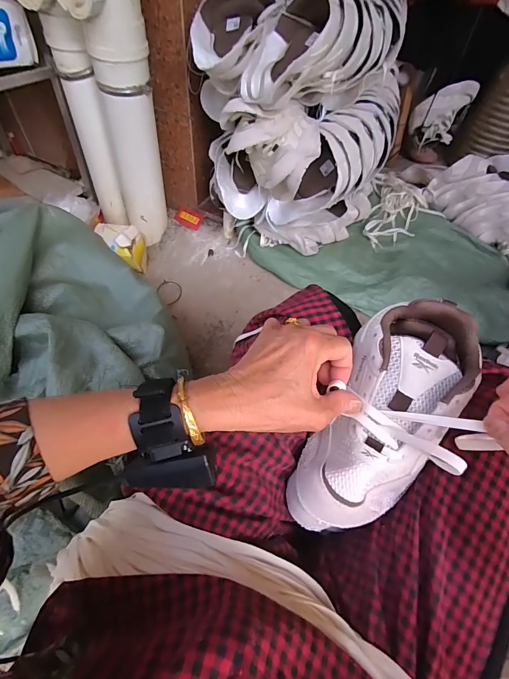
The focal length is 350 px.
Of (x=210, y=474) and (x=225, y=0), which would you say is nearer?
(x=210, y=474)

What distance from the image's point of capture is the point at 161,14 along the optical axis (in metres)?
0.687

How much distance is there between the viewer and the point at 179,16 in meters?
0.672

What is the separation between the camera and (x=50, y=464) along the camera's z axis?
23.2 centimetres

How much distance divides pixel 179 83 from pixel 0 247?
0.519m

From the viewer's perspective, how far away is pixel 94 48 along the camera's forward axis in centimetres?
66.4

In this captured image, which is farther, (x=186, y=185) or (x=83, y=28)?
(x=186, y=185)

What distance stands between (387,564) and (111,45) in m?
0.898

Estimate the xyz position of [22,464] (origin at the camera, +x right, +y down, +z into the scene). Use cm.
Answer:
(-14.9, 8.0, 22.2)

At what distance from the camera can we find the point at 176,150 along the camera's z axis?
900mm

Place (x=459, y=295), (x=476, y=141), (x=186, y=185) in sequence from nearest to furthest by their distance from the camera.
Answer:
(x=459, y=295) < (x=186, y=185) < (x=476, y=141)

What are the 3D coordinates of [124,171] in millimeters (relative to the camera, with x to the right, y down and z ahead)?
(-324, -418, 863)

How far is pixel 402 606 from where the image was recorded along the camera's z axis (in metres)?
0.279

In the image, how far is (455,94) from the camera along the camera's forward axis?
1021 mm

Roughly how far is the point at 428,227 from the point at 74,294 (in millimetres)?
941

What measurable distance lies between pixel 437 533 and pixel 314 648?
0.452 feet

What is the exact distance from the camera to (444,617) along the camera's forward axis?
0.904 feet

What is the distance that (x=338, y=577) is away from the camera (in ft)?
1.052

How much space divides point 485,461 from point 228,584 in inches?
9.39

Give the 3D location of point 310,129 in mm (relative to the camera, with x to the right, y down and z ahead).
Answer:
(111, -417, 688)

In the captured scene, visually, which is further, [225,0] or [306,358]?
[225,0]

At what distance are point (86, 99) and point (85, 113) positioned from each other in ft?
0.125

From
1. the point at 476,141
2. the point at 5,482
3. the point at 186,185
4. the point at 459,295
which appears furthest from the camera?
the point at 476,141
